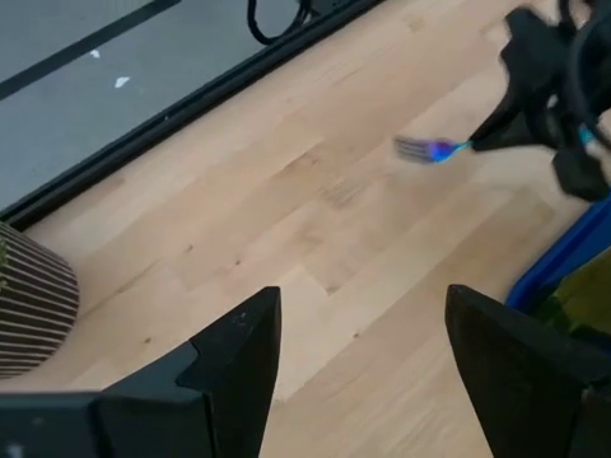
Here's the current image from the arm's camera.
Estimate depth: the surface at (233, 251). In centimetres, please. 42.5 centimetres, roughly.
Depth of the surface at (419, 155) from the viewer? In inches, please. Close to 18.1 inches.
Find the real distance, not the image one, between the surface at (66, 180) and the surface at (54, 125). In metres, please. Straight line: 1.252 metres.
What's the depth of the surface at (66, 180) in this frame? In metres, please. About 0.438 metres from the camera.
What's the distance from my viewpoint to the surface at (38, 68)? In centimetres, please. Depth: 155.6 centimetres.
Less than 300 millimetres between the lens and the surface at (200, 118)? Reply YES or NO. NO
